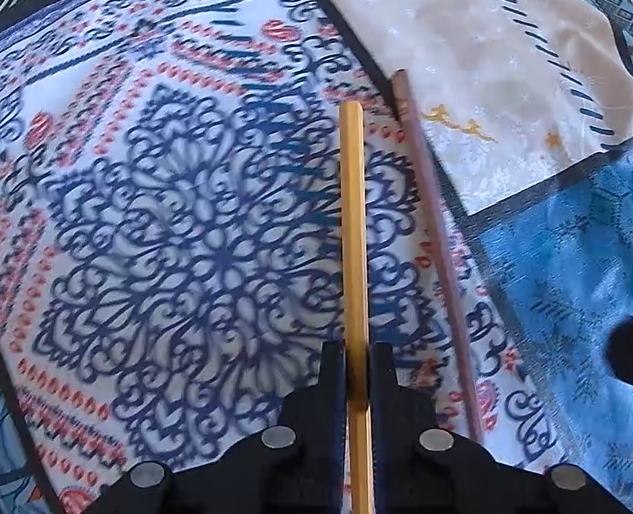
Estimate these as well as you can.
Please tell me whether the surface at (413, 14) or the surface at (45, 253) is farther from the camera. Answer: the surface at (413, 14)
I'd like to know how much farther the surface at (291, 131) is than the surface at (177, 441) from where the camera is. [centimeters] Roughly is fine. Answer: approx. 3 centimeters
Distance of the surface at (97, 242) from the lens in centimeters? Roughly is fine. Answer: approx. 13 centimeters
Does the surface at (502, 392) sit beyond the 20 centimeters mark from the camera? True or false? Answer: false
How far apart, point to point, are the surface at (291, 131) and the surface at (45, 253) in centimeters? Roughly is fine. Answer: approx. 10 centimeters
